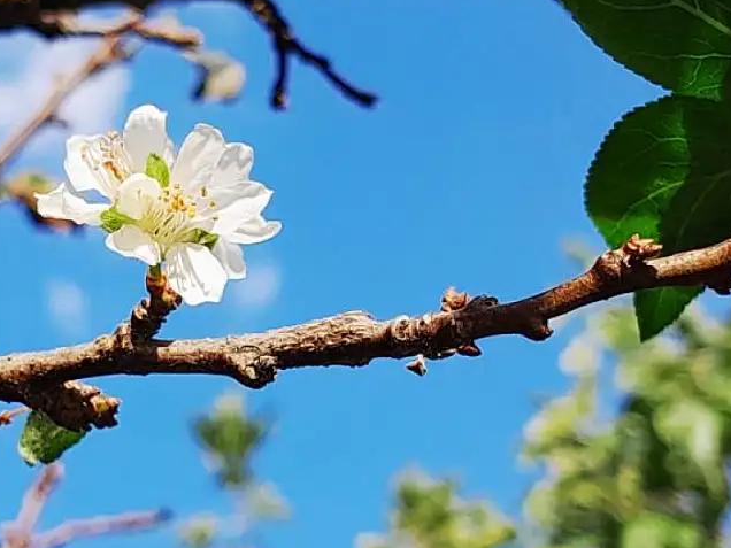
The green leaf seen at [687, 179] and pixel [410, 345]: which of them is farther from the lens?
green leaf seen at [687, 179]
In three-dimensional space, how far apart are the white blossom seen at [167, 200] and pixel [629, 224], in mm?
56
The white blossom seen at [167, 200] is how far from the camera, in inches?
7.8
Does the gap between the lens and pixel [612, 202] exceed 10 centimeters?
yes
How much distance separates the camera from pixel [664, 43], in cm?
19.4
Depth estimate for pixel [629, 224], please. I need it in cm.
20.6
